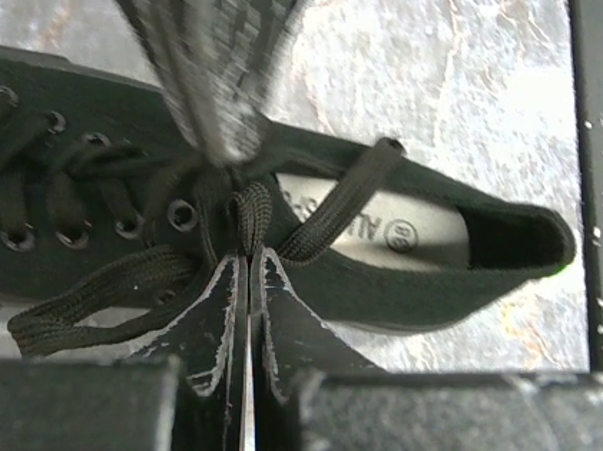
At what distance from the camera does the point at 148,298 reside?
0.530 ft

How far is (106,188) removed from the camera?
0.16m

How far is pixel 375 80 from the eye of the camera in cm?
25.3

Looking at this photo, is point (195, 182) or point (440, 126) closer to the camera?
point (195, 182)

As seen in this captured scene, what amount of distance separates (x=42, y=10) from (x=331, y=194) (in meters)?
0.15

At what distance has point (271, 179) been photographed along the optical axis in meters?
0.17

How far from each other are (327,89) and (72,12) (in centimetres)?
11.2

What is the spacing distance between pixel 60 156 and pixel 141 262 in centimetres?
4.3

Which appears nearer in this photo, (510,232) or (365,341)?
(510,232)

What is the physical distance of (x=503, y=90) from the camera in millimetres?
272

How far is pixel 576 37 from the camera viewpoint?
291 millimetres

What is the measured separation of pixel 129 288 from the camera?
154 mm

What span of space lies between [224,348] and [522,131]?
8.96 inches

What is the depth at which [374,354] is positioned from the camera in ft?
0.75

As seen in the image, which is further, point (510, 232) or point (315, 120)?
point (315, 120)

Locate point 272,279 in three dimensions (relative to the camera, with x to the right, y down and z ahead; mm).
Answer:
(-6, 12, 122)

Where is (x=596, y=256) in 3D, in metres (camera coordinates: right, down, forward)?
(0.134, 0.014, 0.268)

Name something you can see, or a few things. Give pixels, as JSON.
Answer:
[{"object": "black lace", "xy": [249, 212]}]
